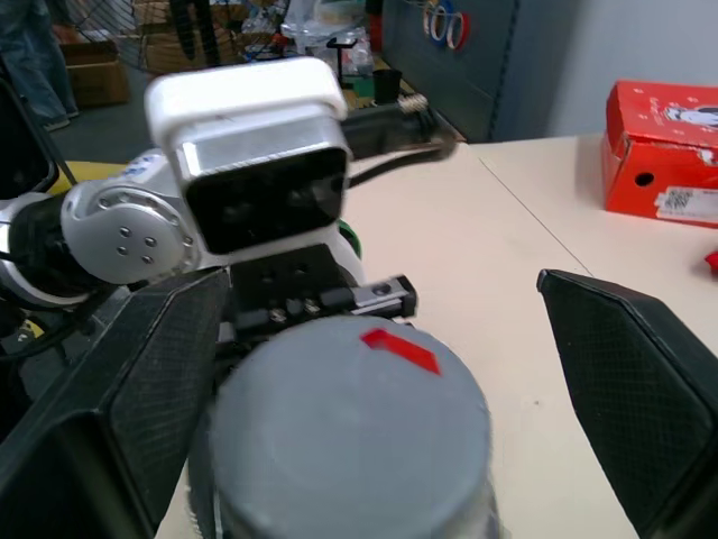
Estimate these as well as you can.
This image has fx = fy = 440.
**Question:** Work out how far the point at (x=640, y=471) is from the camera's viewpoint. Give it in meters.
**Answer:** approximately 0.066 m

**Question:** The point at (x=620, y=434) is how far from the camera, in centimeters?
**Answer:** approximately 7.0 cm

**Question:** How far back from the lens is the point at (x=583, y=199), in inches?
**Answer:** approximately 19.6 in

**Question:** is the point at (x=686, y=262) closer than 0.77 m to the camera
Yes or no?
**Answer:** yes

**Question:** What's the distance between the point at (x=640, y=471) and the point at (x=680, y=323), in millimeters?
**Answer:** approximately 23 mm

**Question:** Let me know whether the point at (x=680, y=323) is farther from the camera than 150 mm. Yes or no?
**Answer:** no

